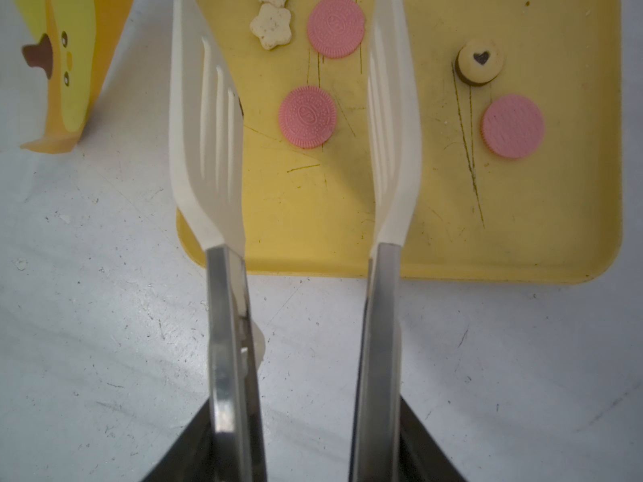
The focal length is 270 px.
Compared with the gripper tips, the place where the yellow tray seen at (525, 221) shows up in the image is higher.
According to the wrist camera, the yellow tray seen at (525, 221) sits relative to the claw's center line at 11 mm up.
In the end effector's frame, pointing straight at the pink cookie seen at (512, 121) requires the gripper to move up.
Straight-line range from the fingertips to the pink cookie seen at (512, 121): 225 mm.
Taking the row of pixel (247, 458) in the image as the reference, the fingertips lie above it.
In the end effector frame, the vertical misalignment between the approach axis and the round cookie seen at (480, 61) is 110 mm up.
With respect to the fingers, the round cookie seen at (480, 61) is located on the right.
